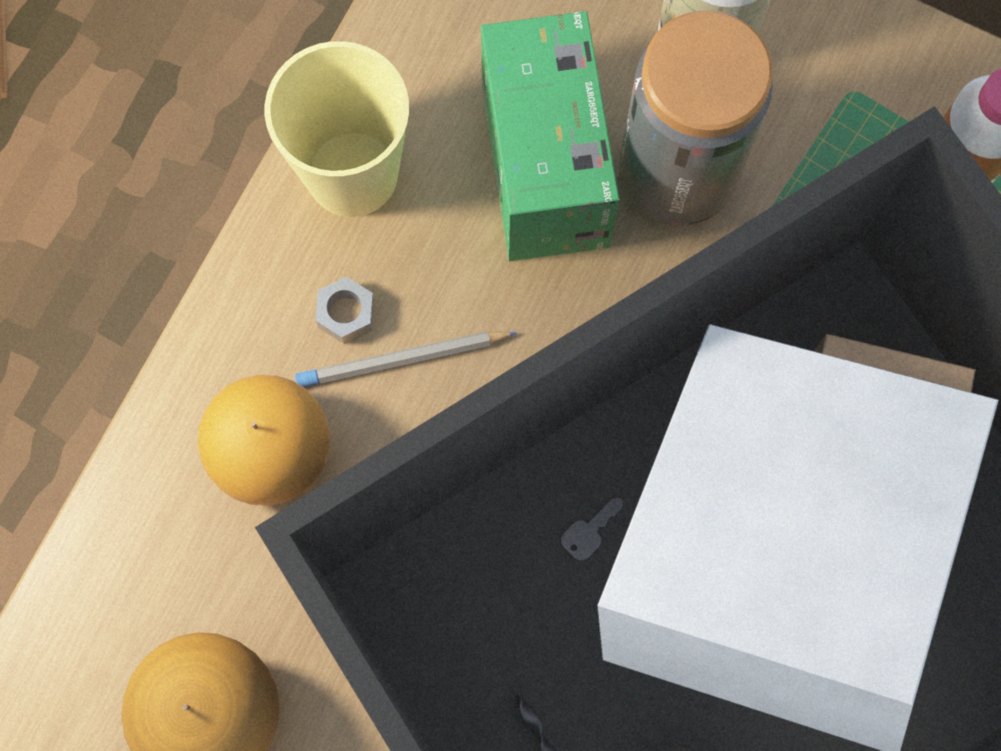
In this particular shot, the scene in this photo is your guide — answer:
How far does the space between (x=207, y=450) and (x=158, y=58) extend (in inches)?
43.09

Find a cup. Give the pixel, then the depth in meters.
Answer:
[340, 124], 1.018 meters

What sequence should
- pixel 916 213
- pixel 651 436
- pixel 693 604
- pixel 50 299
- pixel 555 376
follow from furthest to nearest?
pixel 50 299 → pixel 651 436 → pixel 916 213 → pixel 555 376 → pixel 693 604

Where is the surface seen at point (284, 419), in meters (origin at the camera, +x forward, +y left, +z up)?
(0.924, 0.118, -0.024)

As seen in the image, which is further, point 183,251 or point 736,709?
point 183,251

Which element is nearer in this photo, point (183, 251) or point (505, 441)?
point (505, 441)

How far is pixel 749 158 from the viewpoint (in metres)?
1.030

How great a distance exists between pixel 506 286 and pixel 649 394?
0.107 m

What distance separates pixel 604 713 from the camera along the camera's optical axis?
947 millimetres

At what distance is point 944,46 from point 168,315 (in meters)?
1.036

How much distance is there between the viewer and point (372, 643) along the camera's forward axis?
37.64 inches

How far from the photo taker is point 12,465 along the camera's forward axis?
181.1 cm

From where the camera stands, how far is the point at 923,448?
80.7 cm

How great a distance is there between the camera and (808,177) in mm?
1026

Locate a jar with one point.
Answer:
[694,116]

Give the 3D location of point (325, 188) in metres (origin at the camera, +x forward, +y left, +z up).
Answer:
(0.950, 0.098, 0.106)

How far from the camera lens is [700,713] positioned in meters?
0.947

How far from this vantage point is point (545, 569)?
0.966 meters

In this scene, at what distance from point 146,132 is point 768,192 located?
105.4 centimetres
